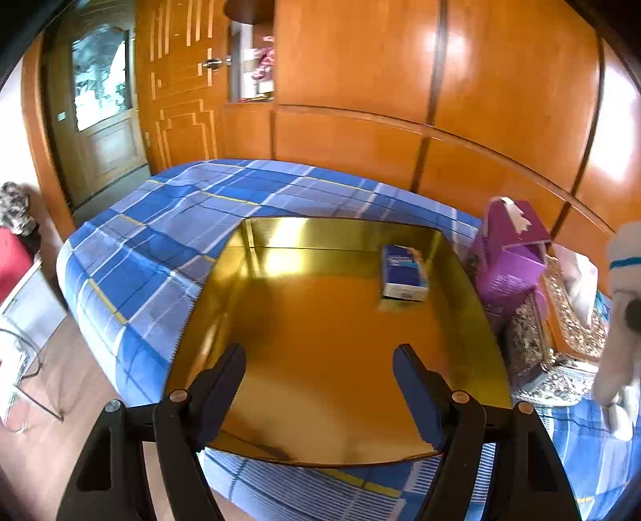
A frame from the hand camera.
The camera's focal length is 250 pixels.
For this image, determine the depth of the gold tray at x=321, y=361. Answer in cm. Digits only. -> 23
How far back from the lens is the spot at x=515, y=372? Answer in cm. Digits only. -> 18
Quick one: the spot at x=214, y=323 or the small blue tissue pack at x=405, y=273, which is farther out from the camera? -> small blue tissue pack at x=405, y=273
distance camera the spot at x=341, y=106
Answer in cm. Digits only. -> 45
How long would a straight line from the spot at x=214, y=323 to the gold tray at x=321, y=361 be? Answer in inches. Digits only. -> 5
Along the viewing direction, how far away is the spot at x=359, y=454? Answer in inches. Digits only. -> 6
